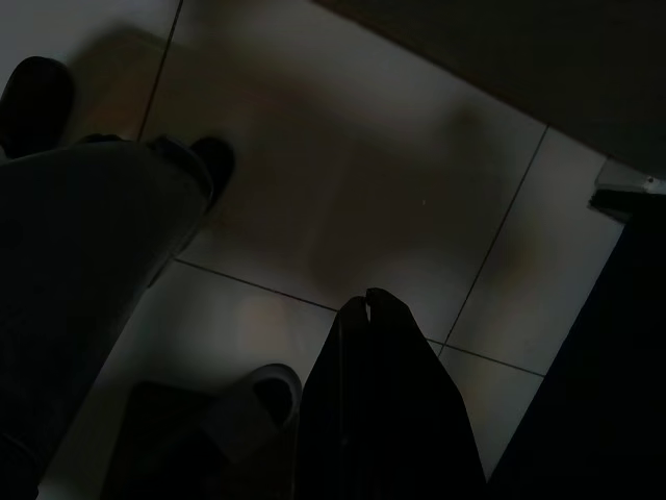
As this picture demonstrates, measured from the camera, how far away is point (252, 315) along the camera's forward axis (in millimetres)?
633

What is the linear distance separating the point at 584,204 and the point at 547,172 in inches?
3.71

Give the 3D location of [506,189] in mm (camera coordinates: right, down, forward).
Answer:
(271, -79, 658)

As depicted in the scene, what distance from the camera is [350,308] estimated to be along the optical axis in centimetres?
9.7

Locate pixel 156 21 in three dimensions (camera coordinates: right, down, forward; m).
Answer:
(-0.218, -0.269, 0.520)

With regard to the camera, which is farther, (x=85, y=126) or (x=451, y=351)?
(x=451, y=351)

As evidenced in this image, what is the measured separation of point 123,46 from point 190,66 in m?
0.082

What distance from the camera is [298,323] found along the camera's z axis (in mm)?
649

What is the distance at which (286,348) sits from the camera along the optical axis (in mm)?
655

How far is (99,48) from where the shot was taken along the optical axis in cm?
51.8

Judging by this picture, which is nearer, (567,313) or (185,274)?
(185,274)

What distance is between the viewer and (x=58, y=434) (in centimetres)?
11.3

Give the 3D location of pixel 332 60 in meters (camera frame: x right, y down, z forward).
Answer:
(-0.001, -0.239, 0.563)

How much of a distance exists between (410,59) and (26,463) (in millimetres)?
588

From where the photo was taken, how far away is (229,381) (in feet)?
2.130

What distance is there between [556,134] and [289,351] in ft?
1.732

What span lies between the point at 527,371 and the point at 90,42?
0.838 metres

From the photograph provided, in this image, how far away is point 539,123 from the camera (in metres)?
0.630

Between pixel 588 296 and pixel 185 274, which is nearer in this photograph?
pixel 185 274

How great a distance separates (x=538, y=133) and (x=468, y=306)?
292 millimetres

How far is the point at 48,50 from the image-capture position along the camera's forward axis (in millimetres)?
509
